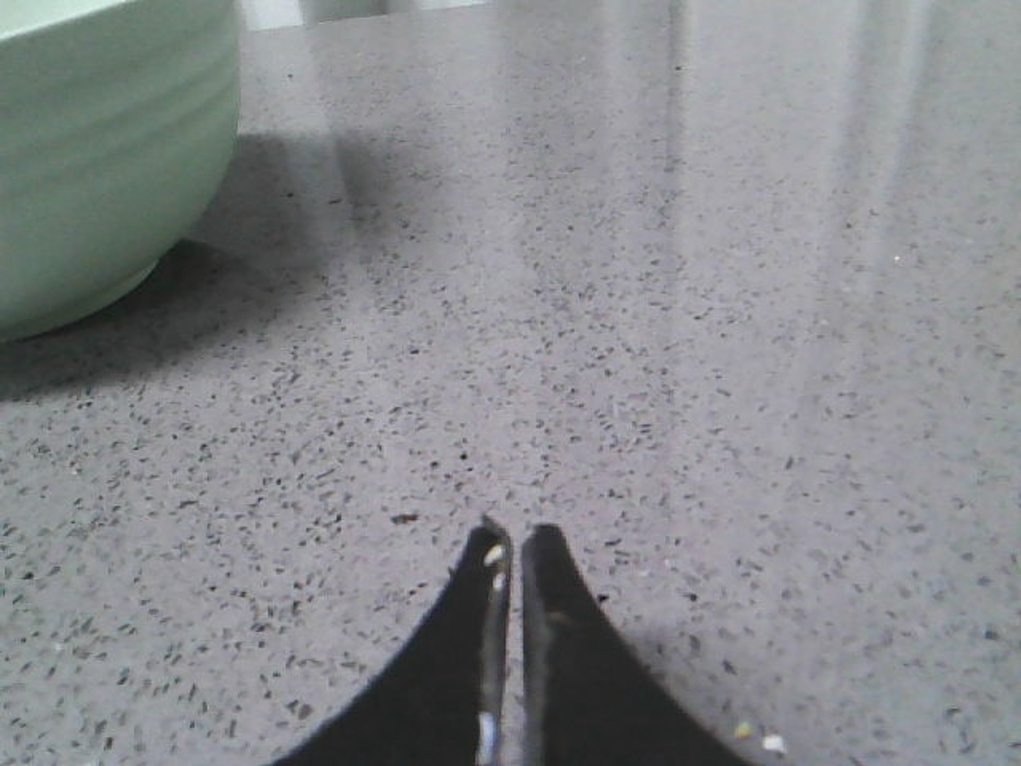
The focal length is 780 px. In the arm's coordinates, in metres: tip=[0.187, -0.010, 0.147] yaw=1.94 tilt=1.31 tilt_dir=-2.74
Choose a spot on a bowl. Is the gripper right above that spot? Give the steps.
Bowl: pixel (96, 144)
Where the gripper would land: (550, 712)
Error right in the image ≈ -0.103 m
Error up in the image ≈ 0.125 m
Image right, in the arm's axes = (cos(yaw), sin(yaw)) = (cos(1.94), sin(1.94)) = (-0.361, 0.933)
Image up, in the arm's axes = (-sin(yaw), cos(yaw)) = (-0.933, -0.361)
Move = error right × image right + error up × image up = -0.103 × (-0.361, 0.933) + 0.125 × (-0.933, -0.361) = (-0.079, -0.141) m
New position = tip + move = (0.187, -0.010) + (-0.079, -0.141) = (0.108, -0.151) m
Distance to move = √((-0.079)² + (-0.141)²) = 0.162 m
Lined up (within 0.02 m)? 0.162 ≥ 0.02, so no
